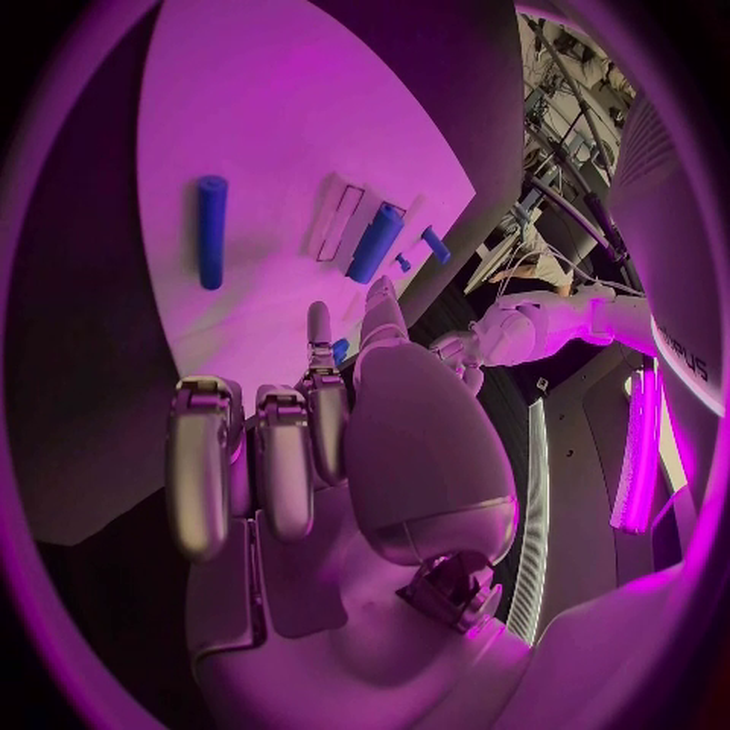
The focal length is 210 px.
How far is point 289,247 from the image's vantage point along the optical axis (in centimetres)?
13.5

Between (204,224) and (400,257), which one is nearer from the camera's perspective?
(204,224)

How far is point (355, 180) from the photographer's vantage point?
0.410ft

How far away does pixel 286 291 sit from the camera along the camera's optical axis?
6.72 inches

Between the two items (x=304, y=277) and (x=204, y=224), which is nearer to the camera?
(x=204, y=224)

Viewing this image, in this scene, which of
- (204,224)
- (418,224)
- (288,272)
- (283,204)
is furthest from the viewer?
(418,224)

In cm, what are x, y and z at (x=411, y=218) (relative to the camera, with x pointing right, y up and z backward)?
(5.8, 13.1, -20.4)

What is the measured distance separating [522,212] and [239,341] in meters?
1.52

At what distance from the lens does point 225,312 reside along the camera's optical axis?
0.13 meters

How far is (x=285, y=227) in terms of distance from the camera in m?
0.12

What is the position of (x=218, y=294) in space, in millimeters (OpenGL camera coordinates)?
(-96, 38, -117)

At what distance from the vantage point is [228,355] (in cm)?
17.3

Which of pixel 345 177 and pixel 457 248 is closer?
pixel 345 177

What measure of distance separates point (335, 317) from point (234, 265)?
17.1 cm

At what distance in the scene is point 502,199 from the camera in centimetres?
37.3

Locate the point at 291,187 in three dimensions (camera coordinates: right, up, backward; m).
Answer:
(-0.040, 0.083, -0.100)

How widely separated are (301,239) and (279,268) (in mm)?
25

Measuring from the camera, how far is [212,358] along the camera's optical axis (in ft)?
0.51

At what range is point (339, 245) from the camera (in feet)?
0.50

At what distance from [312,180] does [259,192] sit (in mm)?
34

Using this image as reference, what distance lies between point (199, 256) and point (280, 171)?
0.06 m

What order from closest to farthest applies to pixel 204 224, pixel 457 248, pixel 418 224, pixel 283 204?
pixel 204 224
pixel 283 204
pixel 418 224
pixel 457 248

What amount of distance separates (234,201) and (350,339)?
0.31 meters
